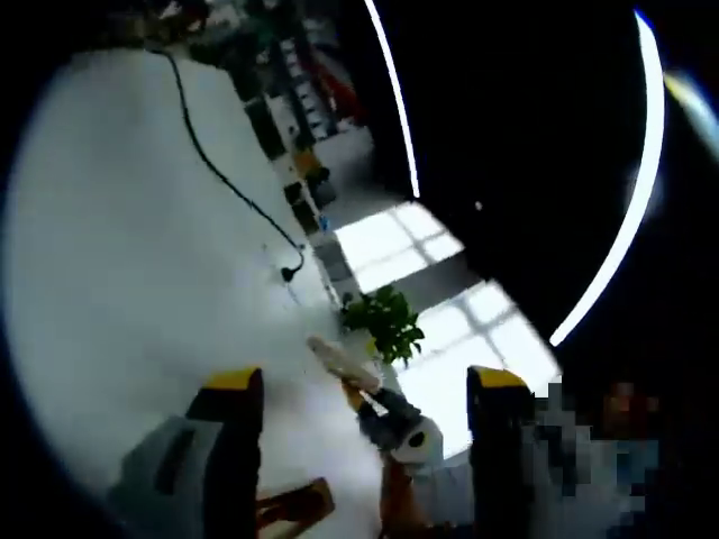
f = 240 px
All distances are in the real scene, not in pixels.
Between point <481, 298> and point <394, 227>, the distance is two hundred one centimetres.
Between point <356, 186> and point <333, 436>, the distance is five hundred fifty-one centimetres.
Between point <311, 220> and point <315, 102>, the distance is two hundred fifty-seven centimetres.
The picture puts point <481, 298> at a depth of two hundred eighty-one centimetres.
In camera coordinates, point <311, 220> has a depth of three hundred thirty-one centimetres.
In terms of distance to the camera, between point <315, 102> and point <356, 186> the larger belongs to point <356, 186>.
